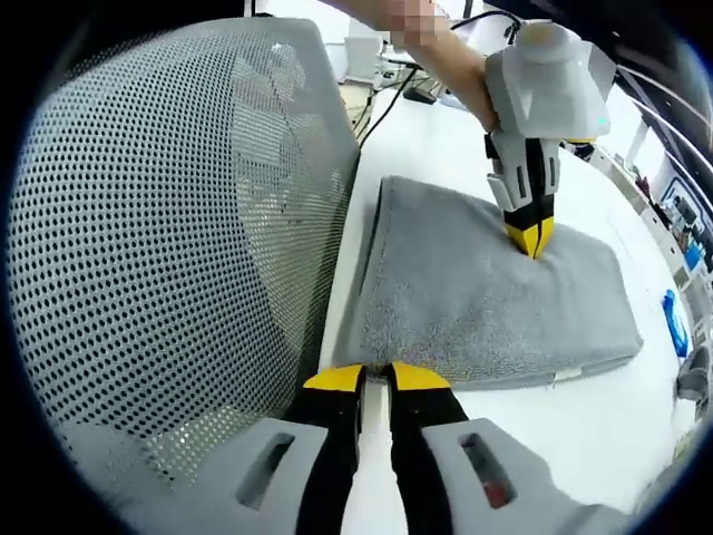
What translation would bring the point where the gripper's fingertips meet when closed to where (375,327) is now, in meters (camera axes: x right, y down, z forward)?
(-0.007, -0.015, 0.009)

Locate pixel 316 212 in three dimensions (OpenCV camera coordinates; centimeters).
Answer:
(-4.1, -3.7, 17.8)

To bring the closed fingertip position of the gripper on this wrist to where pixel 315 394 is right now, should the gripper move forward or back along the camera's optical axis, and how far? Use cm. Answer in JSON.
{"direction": "back", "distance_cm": 5.1}

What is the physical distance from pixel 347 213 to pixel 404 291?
10.0 centimetres

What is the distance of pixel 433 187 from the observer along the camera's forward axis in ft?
0.687

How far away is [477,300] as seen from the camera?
15.2 cm

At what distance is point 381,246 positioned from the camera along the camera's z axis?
0.171 meters

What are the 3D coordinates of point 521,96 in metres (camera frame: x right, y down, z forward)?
(0.086, -0.092, 0.088)

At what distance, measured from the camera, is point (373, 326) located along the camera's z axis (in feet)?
0.449

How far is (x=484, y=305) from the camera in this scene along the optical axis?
0.490ft

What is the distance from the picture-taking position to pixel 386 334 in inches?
5.26

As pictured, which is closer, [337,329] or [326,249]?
[337,329]

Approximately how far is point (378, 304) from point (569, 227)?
0.936 feet

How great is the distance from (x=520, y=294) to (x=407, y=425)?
0.481 feet

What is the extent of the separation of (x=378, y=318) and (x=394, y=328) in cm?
1.2

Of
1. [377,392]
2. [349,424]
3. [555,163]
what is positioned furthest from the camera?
[555,163]

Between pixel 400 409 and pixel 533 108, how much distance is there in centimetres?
16.1

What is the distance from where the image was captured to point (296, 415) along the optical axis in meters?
0.062

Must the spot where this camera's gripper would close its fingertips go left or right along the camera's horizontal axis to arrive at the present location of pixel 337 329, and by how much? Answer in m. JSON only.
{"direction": "left", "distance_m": 0.032}

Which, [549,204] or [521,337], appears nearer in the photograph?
[521,337]

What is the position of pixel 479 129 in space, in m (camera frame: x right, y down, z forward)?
(0.261, -0.308, 0.454)

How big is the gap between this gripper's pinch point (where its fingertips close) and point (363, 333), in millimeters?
20

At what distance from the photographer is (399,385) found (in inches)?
3.41

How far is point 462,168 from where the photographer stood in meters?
0.297

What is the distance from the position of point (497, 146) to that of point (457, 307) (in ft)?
0.375

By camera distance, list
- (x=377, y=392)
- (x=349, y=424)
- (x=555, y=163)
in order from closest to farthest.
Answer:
1. (x=349, y=424)
2. (x=377, y=392)
3. (x=555, y=163)

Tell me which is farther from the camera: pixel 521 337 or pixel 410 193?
pixel 410 193
